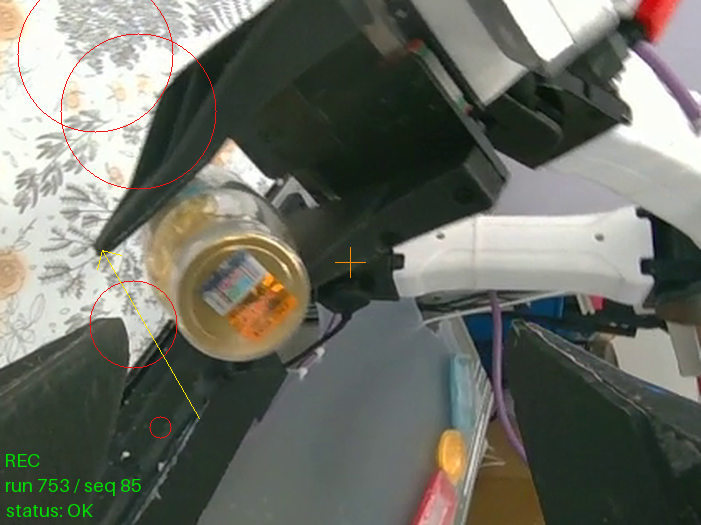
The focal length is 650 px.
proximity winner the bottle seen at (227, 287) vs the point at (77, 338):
point at (77, 338)
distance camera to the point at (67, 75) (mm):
456
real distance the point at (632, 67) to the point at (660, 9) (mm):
184
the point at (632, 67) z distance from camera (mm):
347
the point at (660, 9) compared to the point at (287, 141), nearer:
point at (660, 9)
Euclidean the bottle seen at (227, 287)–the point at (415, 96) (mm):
92
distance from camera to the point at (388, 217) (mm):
236
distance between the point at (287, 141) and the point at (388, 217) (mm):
56
